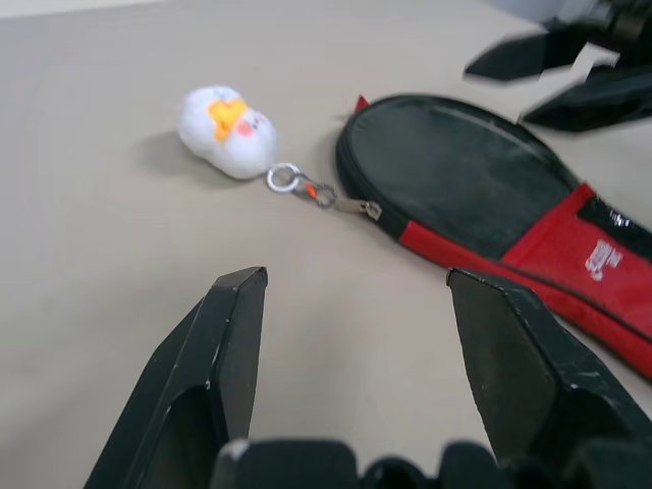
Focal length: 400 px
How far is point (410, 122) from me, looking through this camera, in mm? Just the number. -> 316
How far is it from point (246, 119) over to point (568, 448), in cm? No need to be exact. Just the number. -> 22
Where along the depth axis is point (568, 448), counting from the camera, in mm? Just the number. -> 62
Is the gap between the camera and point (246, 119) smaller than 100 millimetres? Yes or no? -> no
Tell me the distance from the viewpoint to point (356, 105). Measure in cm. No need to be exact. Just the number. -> 35
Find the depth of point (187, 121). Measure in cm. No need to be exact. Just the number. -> 23
